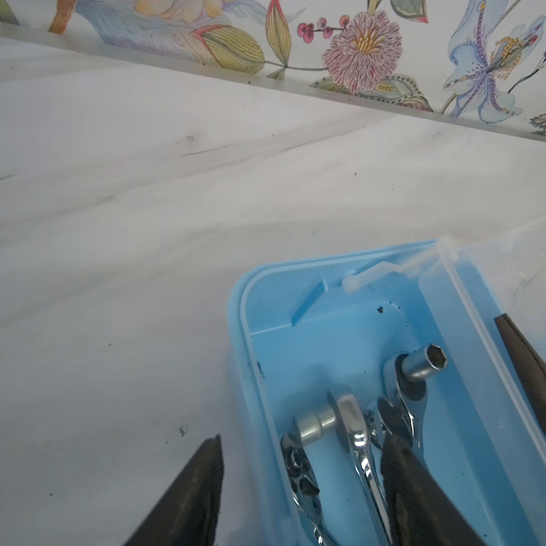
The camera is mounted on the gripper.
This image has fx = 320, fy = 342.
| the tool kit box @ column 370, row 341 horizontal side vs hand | right |
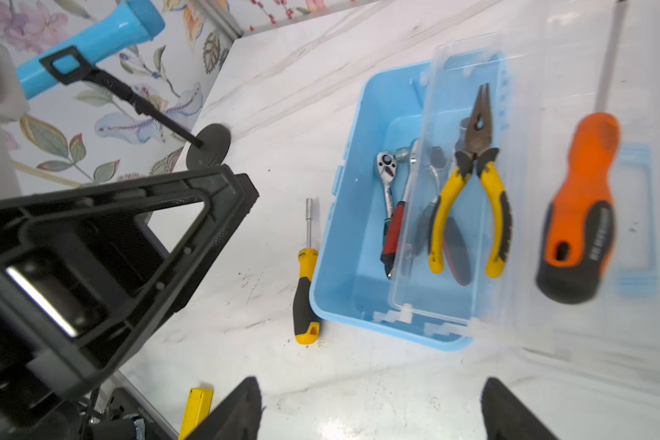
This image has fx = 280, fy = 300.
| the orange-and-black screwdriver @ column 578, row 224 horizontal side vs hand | right |
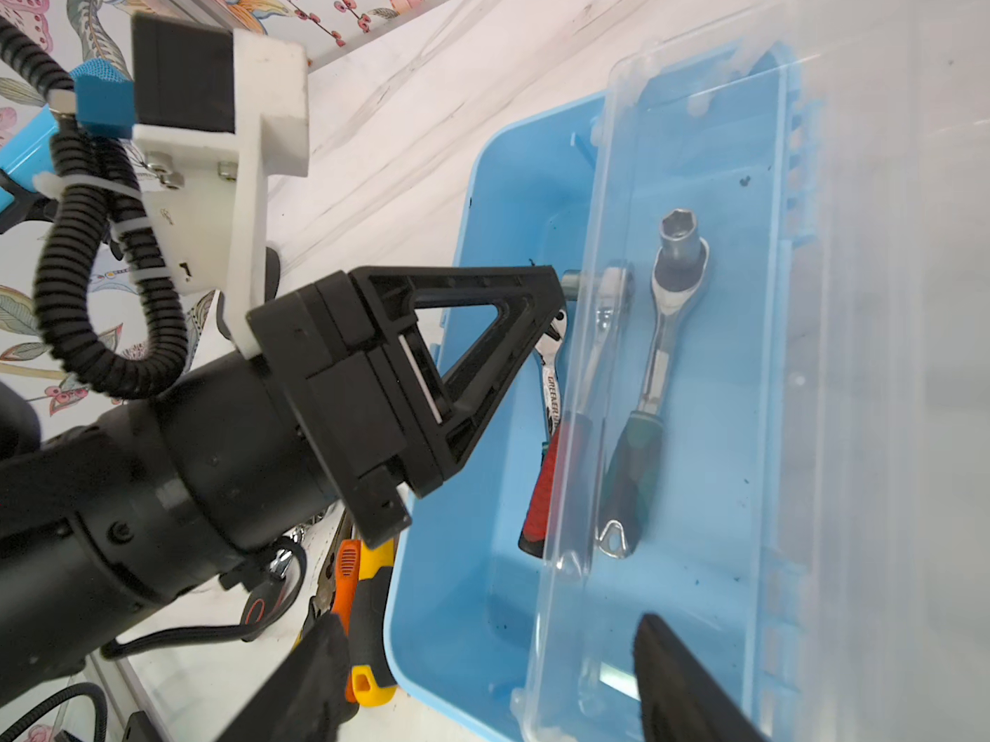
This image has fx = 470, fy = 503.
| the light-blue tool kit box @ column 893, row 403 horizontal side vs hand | right |
